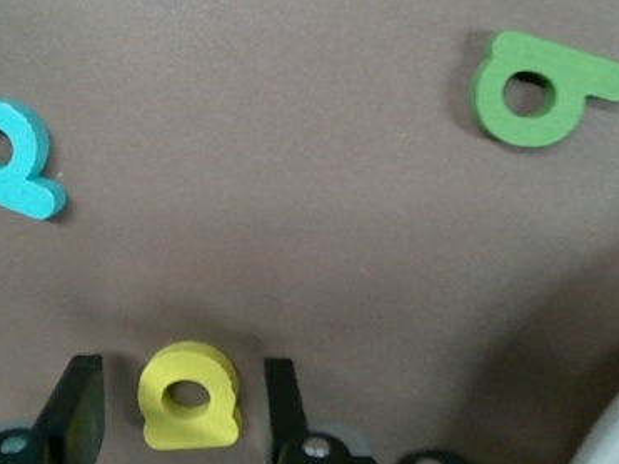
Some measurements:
Find the distance between the yellow holed letter and the camera. Reply in plain English.
=> In this image, the depth of the yellow holed letter is roughly 16.0 centimeters.
For alignment with the yellow holed letter, how should the TCP move sideways and vertically in the tool frame? Reply in plain English.
=> The lateral and vertical move bringing the gripper in line with the yellow holed letter is 0.2 centimeters to the left and 0.6 centimeters down.
